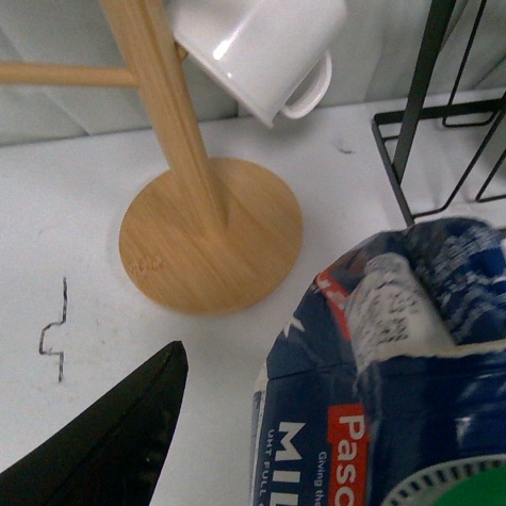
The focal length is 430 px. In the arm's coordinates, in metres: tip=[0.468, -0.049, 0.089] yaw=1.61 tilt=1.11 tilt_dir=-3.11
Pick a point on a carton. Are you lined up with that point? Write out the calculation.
Carton: pixel (442, 366)
Spot straight below the gripper: (351, 346)
Gap right in the image ≈ 0.006 m
Gap up in the image ≈ -0.020 m
Image right, in the arm's axes = (cos(yaw), sin(yaw)) = (cos(1.61), sin(1.61)) = (-0.039, 0.999)
Image up, in the arm's axes = (-sin(yaw), cos(yaw)) = (-0.999, -0.039)
Move = gap right × image right + gap up × image up = 0.006 × (-0.039, 0.999) + (-0.020) × (-0.999, -0.039) = (0.020, 0.007) m
Goal = tip + move = (0.468, -0.049) + (0.020, 0.007) = (0.488, -0.042) m
Distance to move = √(0.020² + 0.007²) = 0.021 m
Lined up (within 0.02 m)? 0.021 ≥ 0.02, so no
